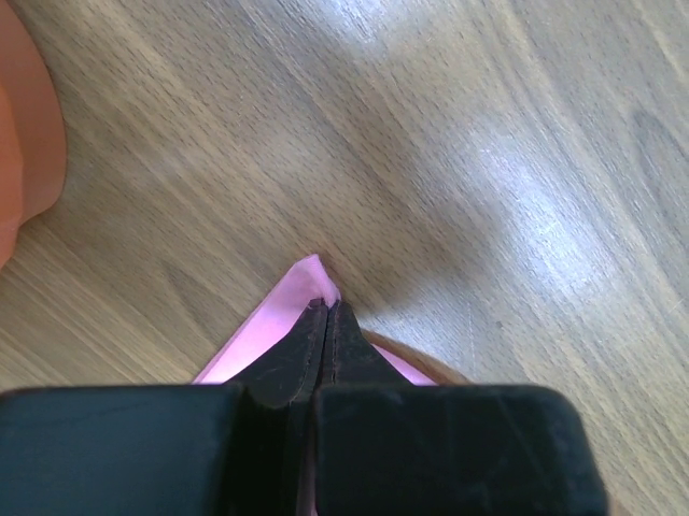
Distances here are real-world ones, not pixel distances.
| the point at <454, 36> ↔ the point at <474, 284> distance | 8 centimeters. |
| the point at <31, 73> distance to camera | 12 centimeters. |
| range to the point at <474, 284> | 14 centimeters. |
